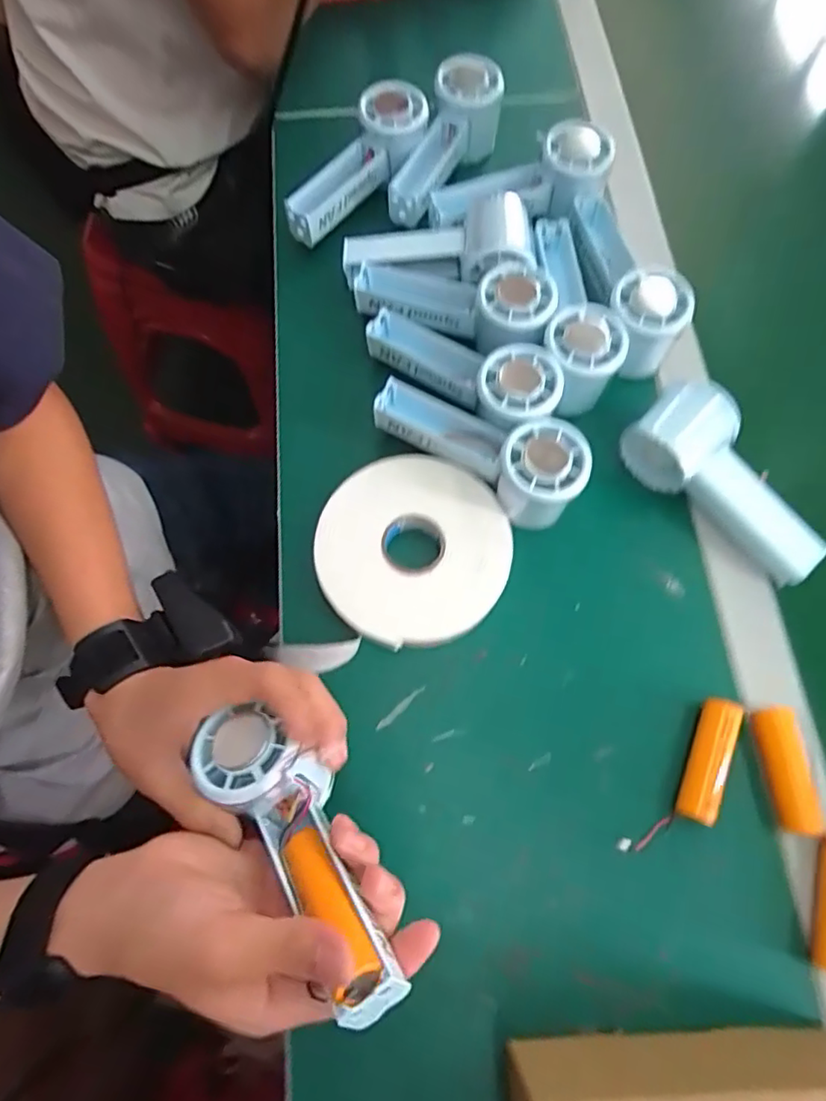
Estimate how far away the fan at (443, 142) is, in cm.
51.1
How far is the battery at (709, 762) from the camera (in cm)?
36.2
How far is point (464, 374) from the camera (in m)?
0.41
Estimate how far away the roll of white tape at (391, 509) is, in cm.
40.9
